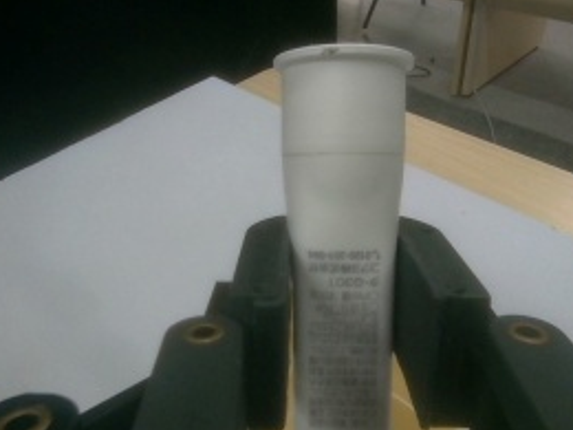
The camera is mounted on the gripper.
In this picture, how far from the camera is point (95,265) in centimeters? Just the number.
35.7

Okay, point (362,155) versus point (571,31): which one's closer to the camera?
point (362,155)

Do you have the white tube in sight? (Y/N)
Y.

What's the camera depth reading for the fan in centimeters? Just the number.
No fan visible.

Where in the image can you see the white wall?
Not in the image.

